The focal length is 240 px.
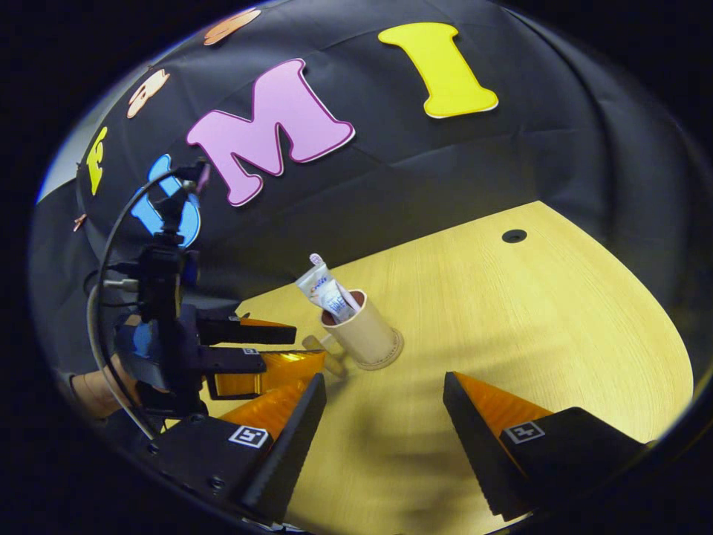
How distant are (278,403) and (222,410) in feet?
1.586

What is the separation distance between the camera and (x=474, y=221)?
20.51 inches

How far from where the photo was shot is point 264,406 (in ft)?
0.325

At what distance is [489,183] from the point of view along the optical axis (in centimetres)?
44.6

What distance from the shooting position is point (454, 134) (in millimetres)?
385

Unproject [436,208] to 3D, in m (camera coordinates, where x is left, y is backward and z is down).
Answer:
(-0.184, -0.521, -0.158)

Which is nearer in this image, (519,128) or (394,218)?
(519,128)

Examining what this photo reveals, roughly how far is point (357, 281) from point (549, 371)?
45.2 cm

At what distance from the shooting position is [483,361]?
0.235 meters

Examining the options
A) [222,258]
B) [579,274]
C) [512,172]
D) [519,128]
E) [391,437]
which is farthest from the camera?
[222,258]

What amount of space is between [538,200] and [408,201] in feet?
1.086

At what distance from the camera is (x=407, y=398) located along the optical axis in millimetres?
246

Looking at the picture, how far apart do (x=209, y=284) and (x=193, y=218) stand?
307 millimetres

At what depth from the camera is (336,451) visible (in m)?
0.215

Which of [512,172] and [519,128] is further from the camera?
[512,172]

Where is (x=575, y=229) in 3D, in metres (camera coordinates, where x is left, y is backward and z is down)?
(-0.405, -0.302, -0.088)

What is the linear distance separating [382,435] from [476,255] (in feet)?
1.245

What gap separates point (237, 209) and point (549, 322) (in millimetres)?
717

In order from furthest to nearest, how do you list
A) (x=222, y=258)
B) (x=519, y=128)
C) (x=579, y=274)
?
(x=222, y=258)
(x=519, y=128)
(x=579, y=274)

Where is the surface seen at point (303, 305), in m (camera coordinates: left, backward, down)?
(0.140, -0.607, 0.112)

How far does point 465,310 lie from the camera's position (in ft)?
1.052

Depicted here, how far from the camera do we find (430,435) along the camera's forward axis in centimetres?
18.7

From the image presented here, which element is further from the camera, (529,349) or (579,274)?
(579,274)
